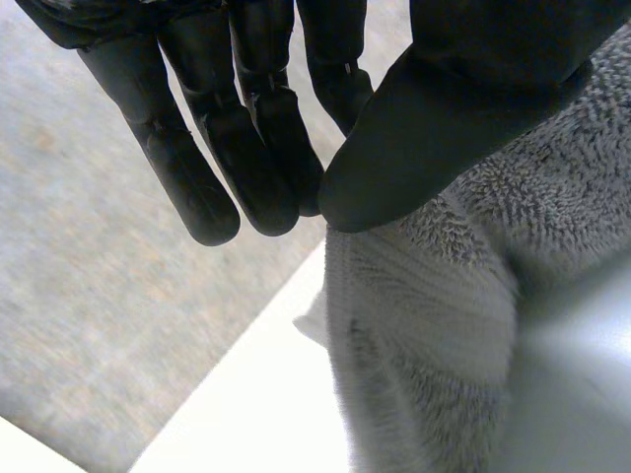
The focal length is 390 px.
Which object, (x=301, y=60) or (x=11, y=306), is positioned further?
(x=301, y=60)

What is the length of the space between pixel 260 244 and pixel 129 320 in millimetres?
228

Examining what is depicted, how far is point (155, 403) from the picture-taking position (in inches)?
23.26

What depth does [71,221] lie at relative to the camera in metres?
0.56

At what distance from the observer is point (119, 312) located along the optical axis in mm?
577

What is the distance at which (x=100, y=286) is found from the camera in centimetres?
57.0

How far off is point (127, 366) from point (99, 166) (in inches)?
11.92

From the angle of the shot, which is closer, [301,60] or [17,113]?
[17,113]

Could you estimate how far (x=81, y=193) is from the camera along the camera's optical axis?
0.56 m

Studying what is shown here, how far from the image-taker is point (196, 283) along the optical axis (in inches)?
23.85

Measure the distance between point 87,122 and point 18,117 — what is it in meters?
0.09

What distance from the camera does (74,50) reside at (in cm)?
55.9

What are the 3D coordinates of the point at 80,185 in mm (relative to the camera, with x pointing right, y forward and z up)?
(-345, 562, 79)

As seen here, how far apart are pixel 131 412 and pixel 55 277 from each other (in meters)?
0.23

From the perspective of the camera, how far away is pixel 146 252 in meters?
0.59

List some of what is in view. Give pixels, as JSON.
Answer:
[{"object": "towel", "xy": [444, 336]}]

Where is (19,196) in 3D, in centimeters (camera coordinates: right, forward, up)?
(-42.0, 54.2, 6.1)
